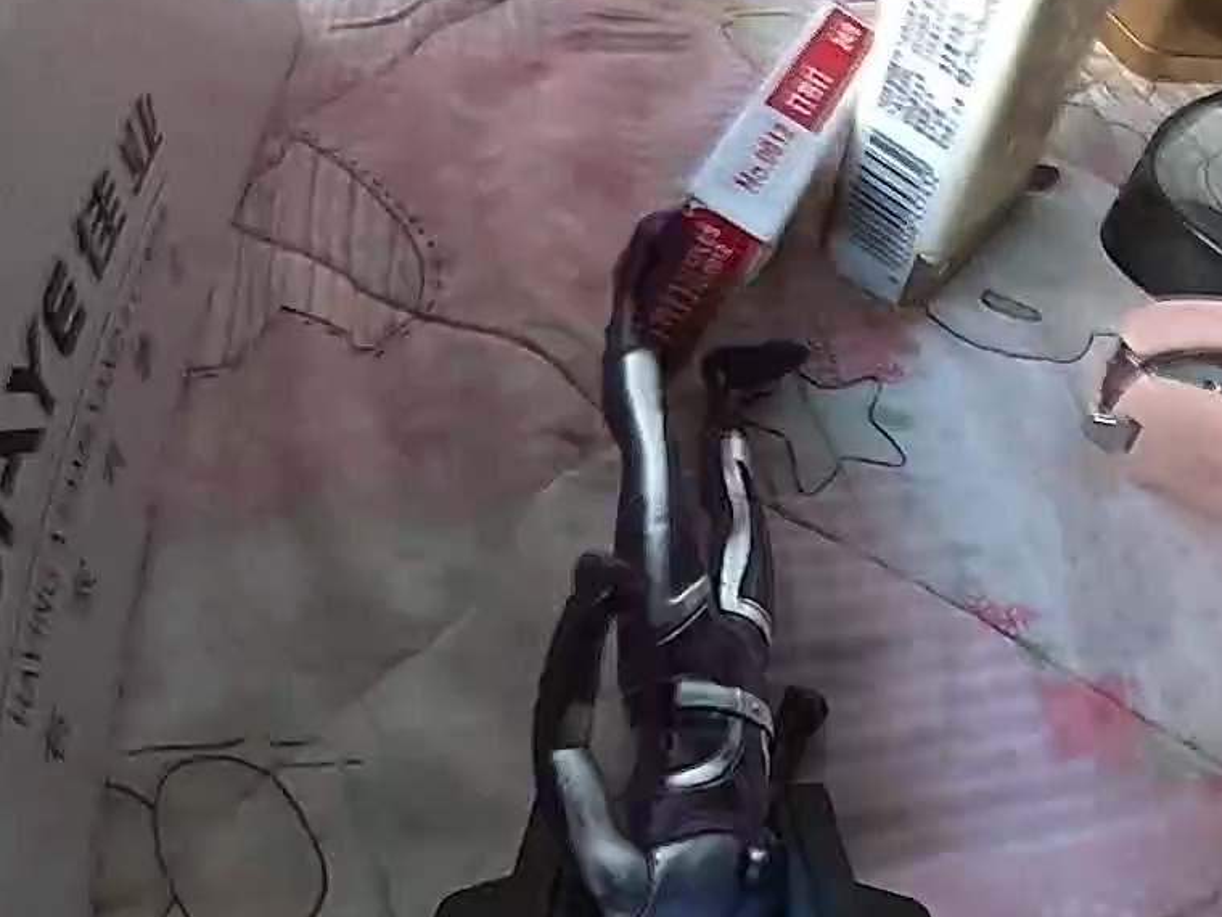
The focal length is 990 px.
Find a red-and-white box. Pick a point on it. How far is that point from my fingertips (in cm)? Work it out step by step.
Where the fingertips would meet: at (679, 808), depth ≈ 13.1 cm
Red-and-white box: at (740, 206), depth ≈ 13.4 cm
Forward = object depth − fingertip depth = 13.4 − 13.1 = 0.3 cm
Right of the fingertips ≈ 0.9 cm
Down from the fingertips ≈ -8.4 cm
Total distance = √(forward² + right² + down²) = √(0.3² + 0.9² + (-8.4)²) = 8.5 cm
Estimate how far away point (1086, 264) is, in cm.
18.5
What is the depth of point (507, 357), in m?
0.164
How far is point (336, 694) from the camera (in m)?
0.133
